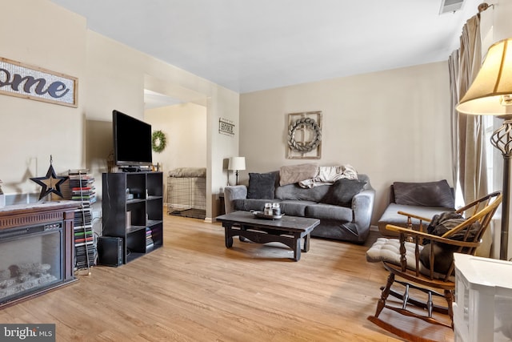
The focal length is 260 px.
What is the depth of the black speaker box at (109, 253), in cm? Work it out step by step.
Edges: (110, 236), (110, 266)
Actual size: about 30.6 cm
Size in pixels = 266 - 236 = 30 px
Depth = focal length * actual size / size in pixels = 260 * 30.6 / 30 = 265.2 cm
